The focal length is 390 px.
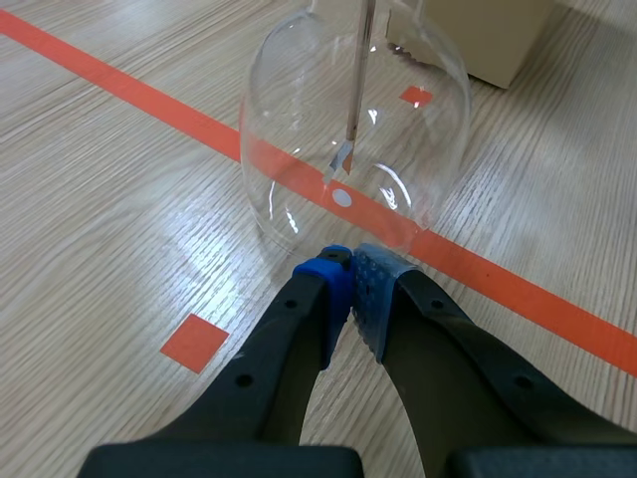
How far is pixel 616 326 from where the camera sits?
0.580 feet

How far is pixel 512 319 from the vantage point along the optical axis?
0.576ft

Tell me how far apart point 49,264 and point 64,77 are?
0.148 metres

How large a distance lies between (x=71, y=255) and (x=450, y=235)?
18.4cm

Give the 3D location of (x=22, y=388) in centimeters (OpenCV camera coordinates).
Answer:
(-11.3, 5.4, 14.7)

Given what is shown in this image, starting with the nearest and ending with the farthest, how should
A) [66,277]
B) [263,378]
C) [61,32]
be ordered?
[263,378], [66,277], [61,32]

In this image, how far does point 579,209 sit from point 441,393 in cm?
18.7

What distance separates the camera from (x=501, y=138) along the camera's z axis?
0.246 meters

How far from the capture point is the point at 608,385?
0.161 metres

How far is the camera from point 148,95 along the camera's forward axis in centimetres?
24.8

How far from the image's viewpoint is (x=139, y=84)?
254 millimetres

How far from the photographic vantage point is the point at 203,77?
0.858 feet

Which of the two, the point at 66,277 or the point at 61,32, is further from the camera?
the point at 61,32

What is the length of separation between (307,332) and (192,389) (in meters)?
0.087

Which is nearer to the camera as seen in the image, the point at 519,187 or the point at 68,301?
the point at 68,301

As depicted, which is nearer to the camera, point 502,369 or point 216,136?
point 502,369

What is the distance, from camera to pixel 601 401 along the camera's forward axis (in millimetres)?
157

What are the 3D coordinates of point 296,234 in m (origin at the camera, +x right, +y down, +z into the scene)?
(-0.012, -0.006, 0.183)

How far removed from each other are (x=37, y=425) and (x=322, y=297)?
4.82 inches

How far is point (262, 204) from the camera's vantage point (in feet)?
0.630

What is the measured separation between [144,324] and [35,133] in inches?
5.73

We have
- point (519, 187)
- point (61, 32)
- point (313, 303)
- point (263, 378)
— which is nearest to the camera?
point (263, 378)

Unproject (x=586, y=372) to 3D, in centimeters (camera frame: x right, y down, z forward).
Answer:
(11.2, 5.4, 16.3)
